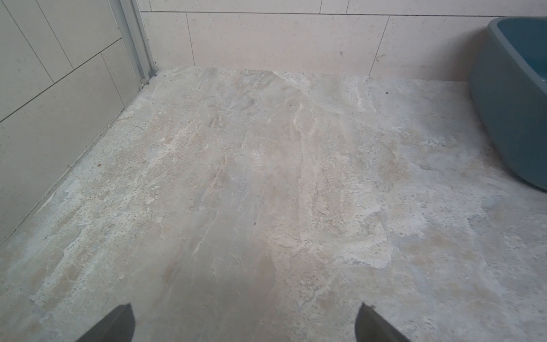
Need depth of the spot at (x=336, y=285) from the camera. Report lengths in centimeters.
17.0 cm
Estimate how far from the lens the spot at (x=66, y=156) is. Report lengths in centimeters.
26.7 cm
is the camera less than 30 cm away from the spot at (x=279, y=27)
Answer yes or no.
No
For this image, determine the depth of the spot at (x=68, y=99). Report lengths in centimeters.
26.8 cm
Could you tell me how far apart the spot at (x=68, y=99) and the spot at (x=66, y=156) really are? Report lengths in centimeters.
6.8 cm
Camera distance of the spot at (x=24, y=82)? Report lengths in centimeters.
22.0 cm
